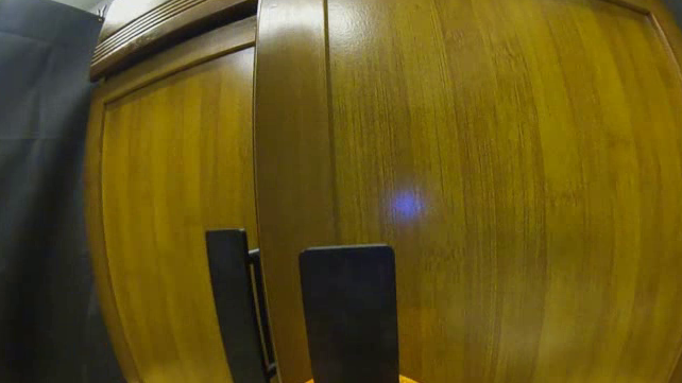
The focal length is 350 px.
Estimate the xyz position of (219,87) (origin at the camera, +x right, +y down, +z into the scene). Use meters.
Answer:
(-0.099, -0.099, 0.255)

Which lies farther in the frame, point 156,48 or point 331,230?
point 156,48

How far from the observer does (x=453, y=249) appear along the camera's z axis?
0.154 m

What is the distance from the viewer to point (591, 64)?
0.445ft

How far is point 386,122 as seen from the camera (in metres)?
0.162

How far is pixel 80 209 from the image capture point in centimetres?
81.6

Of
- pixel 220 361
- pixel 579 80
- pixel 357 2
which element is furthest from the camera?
pixel 220 361

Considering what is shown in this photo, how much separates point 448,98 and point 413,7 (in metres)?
0.067

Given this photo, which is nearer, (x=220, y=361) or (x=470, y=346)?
(x=470, y=346)

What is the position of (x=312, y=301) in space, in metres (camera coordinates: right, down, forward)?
(-0.009, 0.039, 0.101)

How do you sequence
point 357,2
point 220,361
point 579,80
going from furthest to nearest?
point 220,361 → point 357,2 → point 579,80

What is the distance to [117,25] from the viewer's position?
300 millimetres

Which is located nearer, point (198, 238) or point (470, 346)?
point (470, 346)

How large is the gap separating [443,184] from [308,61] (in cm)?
9.9

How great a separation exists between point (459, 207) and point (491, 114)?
5.5 cm

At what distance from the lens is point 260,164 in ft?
0.532

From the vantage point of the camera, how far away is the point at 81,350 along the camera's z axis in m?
0.699

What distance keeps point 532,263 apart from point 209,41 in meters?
0.306

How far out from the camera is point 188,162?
0.263m

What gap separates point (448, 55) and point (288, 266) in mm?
145

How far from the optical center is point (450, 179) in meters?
0.155

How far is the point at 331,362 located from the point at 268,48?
6.84 inches

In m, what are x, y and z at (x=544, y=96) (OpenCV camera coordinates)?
(0.102, -0.058, 0.144)
